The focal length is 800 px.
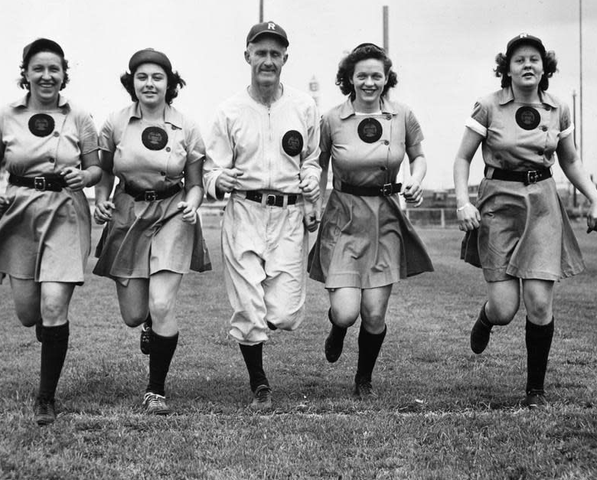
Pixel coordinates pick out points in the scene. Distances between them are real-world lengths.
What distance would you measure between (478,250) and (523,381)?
1183 millimetres

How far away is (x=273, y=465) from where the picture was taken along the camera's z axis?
385 cm

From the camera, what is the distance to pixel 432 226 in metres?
41.1

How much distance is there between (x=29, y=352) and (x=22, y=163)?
2882 mm

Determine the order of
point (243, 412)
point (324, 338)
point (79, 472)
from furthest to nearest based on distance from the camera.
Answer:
point (324, 338) → point (243, 412) → point (79, 472)

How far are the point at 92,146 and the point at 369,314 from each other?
84.7 inches

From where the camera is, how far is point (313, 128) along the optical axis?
540 centimetres

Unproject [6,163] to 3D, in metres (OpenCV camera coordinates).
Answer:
(-1.84, -0.48, 5.05)

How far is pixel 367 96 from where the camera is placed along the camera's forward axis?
538cm

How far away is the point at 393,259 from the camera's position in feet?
17.9

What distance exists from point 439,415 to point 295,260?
1.33 metres

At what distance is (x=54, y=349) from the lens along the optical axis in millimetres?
4900

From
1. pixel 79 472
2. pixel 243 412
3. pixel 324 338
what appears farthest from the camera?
pixel 324 338

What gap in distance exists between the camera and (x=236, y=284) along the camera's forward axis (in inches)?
203

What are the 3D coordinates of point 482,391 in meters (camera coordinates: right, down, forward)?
(1.27, 1.05, 5.56)

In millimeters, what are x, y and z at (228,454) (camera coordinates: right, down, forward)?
(-349, 1068, 4004)

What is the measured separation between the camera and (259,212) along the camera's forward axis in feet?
17.0

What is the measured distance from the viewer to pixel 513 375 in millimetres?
6179

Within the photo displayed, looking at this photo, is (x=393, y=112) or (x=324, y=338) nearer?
(x=393, y=112)

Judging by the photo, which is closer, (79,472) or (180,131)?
(79,472)

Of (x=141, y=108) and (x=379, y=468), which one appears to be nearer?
(x=379, y=468)

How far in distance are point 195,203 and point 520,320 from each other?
5.28m

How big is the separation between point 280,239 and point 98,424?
1603mm
